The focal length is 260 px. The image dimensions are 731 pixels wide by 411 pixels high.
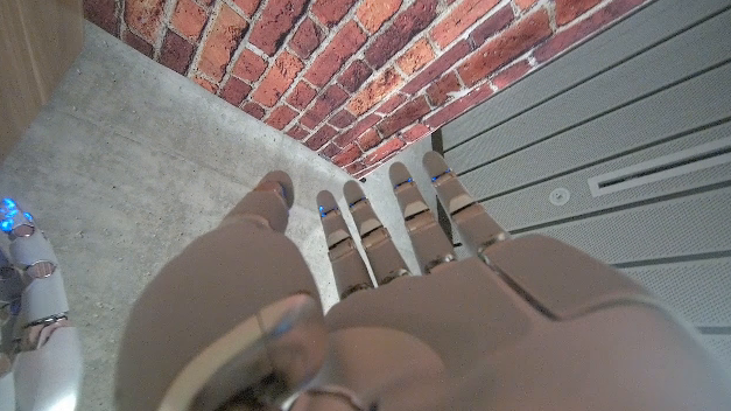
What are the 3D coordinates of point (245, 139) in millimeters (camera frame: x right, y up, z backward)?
(-394, 197, -843)

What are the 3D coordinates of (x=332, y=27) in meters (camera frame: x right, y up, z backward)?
(-0.070, 0.347, -0.558)

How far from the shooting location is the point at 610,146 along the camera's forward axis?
1.106 m

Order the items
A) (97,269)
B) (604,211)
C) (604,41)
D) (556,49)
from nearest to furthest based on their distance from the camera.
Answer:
(97,269) → (556,49) → (604,211) → (604,41)

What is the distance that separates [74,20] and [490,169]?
1.593 metres

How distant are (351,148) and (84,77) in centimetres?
70.1

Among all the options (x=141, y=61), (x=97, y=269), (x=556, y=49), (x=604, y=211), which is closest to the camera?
(x=97, y=269)

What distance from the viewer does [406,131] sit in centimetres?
83.9

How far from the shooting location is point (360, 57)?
2.035 feet

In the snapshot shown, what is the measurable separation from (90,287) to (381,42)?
2.543ft

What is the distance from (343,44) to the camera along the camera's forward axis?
593 mm

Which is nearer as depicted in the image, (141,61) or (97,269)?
(97,269)

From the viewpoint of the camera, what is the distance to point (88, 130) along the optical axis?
576mm

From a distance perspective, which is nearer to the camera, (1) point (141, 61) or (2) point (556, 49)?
(2) point (556, 49)

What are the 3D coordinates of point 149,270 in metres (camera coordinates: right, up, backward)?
(-0.500, -0.138, -0.586)

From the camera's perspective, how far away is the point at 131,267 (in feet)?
1.850

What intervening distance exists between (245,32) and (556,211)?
4.388 ft

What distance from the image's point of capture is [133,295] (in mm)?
554

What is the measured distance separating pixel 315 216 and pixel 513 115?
3.948ft

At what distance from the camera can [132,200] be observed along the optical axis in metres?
0.597

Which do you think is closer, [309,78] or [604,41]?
[309,78]

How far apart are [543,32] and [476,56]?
133 mm

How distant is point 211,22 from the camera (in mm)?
553
